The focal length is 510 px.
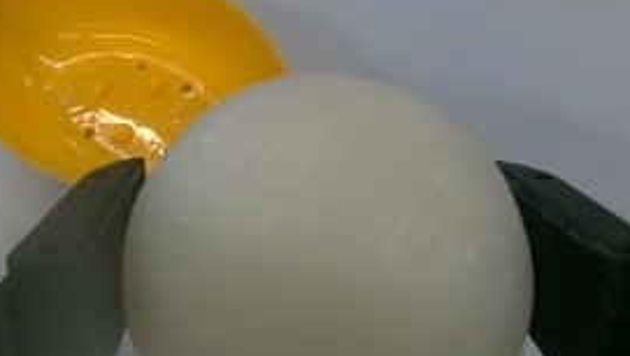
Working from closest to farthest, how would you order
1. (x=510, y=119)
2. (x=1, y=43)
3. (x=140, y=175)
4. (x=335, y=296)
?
(x=335, y=296) < (x=140, y=175) < (x=1, y=43) < (x=510, y=119)

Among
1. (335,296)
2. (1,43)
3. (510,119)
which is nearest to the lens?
(335,296)

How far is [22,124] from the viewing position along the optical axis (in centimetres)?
16.6

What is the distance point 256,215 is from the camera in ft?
0.237

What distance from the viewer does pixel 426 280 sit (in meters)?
0.072

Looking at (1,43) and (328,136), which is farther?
(1,43)

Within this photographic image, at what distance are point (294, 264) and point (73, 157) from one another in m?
0.130

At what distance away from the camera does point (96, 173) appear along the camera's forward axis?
0.291 ft

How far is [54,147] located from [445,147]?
0.467 ft

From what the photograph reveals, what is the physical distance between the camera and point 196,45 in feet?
0.589

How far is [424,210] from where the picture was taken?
0.244 feet

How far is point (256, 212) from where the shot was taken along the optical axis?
72mm

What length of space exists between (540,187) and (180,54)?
0.137 meters

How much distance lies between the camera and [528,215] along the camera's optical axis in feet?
0.280

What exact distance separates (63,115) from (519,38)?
180 mm

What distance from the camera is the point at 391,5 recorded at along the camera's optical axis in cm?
21.5

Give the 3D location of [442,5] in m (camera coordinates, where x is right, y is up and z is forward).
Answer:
(0.053, 0.072, 0.214)

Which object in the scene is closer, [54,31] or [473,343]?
[473,343]

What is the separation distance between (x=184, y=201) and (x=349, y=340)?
0.031 metres

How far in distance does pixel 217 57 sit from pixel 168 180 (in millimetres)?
109

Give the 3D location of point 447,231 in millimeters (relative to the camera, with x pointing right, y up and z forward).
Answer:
(19, -8, 75)

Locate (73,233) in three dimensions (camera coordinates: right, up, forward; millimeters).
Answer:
(-34, -8, 69)

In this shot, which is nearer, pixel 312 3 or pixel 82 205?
pixel 82 205
